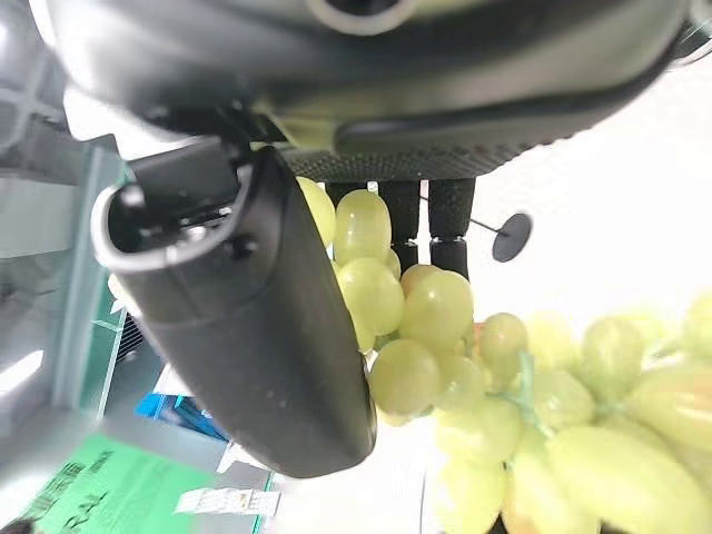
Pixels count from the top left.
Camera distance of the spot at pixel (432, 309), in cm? 11.2
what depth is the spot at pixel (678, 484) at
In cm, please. 8.3
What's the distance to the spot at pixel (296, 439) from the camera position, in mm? 75
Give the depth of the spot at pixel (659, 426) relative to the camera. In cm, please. 9.3
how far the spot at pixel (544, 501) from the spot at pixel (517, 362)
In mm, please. 42
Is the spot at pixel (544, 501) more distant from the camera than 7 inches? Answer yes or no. no
